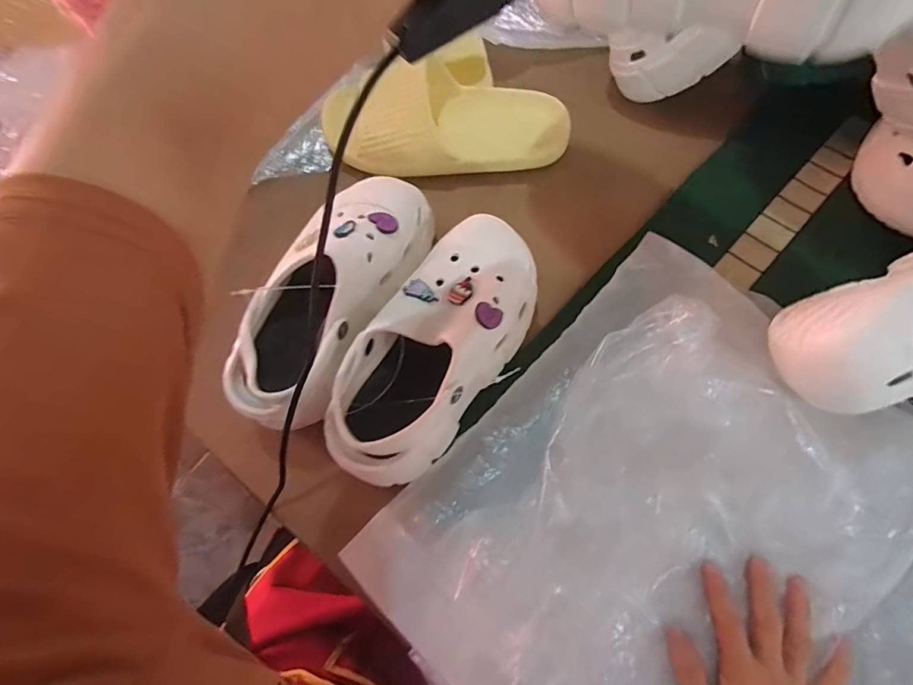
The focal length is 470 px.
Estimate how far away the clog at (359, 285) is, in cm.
39.3
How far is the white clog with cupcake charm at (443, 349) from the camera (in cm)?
39.2
